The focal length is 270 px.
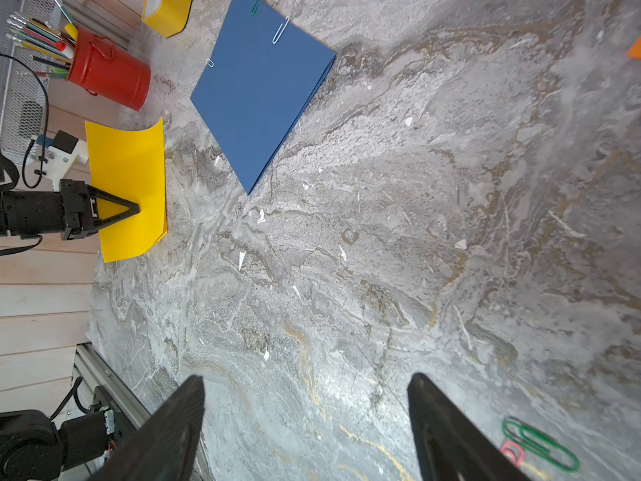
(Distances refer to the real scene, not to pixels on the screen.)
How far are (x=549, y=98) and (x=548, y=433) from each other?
0.15 metres

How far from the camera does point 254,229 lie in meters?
0.26

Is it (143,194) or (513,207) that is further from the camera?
(143,194)

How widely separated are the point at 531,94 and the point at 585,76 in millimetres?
20

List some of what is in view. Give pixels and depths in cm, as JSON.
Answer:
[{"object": "blue sheet", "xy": [259, 91], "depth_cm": 27.1}, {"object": "yellow sheet", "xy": [126, 166], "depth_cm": 39.5}]

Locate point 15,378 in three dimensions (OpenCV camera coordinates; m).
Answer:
(-0.661, 0.281, 0.552)

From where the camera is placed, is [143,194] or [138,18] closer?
[143,194]

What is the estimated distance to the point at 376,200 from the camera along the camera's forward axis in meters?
0.19

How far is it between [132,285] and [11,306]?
14.55 inches

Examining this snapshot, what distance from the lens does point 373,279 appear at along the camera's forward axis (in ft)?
0.61

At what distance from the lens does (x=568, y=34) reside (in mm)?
136

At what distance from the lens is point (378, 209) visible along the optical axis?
187 millimetres

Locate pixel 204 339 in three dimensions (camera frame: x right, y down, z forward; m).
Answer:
(-0.130, 0.103, 0.295)

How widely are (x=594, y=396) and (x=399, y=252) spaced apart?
102mm

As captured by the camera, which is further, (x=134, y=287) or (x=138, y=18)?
(x=138, y=18)

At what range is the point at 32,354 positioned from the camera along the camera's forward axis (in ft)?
1.86

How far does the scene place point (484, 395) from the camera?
0.14m

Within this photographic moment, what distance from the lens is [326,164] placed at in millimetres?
215
